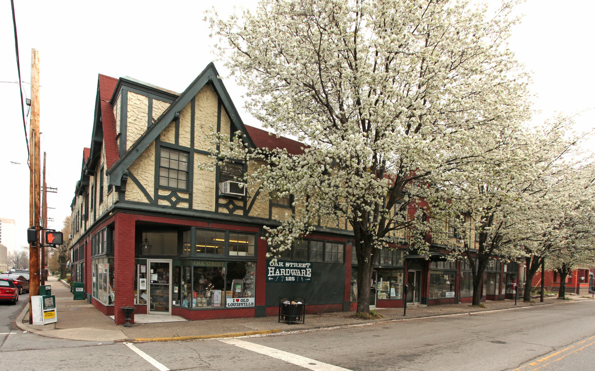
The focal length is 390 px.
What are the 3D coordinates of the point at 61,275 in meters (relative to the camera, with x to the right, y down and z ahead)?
(-33.49, 12.82, 54.84)

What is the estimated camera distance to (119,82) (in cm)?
1412

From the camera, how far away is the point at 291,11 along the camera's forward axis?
1407 centimetres

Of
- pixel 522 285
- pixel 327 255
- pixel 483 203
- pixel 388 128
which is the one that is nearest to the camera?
pixel 388 128

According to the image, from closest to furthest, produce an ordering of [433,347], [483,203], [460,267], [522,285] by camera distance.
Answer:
1. [433,347]
2. [483,203]
3. [460,267]
4. [522,285]

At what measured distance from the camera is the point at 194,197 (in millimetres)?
14773

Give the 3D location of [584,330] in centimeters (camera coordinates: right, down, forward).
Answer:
(1174, 592, 1579)

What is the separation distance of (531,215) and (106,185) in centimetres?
2209

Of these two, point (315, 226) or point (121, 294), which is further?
point (315, 226)

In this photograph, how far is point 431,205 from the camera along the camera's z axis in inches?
634

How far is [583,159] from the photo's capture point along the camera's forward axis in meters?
25.9

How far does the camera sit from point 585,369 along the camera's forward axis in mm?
9047

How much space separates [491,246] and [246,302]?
17.5 meters

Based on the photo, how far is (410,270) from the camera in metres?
25.8

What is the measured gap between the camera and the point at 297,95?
15.1 m

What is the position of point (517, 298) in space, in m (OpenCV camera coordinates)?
(18.21, 9.33, 32.06)

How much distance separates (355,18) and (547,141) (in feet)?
44.3

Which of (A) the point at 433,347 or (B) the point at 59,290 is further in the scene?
(B) the point at 59,290

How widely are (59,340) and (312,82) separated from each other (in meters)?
11.5

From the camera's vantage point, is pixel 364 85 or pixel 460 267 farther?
pixel 460 267

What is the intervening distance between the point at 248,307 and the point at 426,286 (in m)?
15.2

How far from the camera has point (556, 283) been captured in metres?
55.4

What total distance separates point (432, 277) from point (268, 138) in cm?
1568
